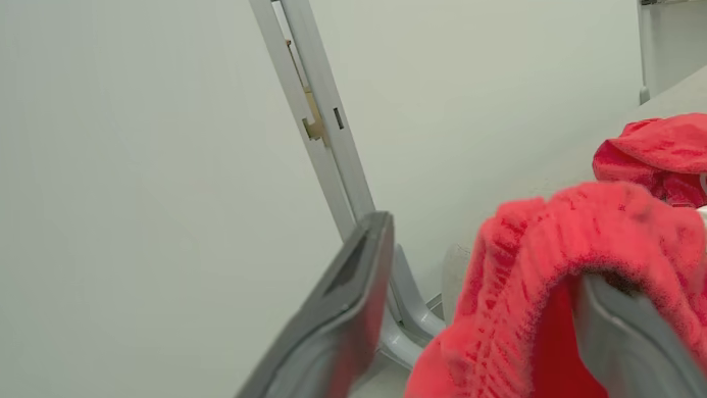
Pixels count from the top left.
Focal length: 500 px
I'd like the distance from the camera to the point at (x=181, y=38).
693 mm

Say the depth of the point at (x=139, y=67).
673 mm

Taking 300 mm as the threshold, is the point at (x=78, y=271) beyond it from the camera? True or false?
True

Let me check the distance from the point at (x=21, y=159) to the point at (x=435, y=318).
640 mm

Estimate, in the real 3D scene, the distance from the point at (x=139, y=67) to the point at (x=181, y=38).
64 mm

Give me the depth of the point at (x=435, y=318).
910 mm

From where this photo was taken, how far away is the point at (x=553, y=49)?
1056 mm

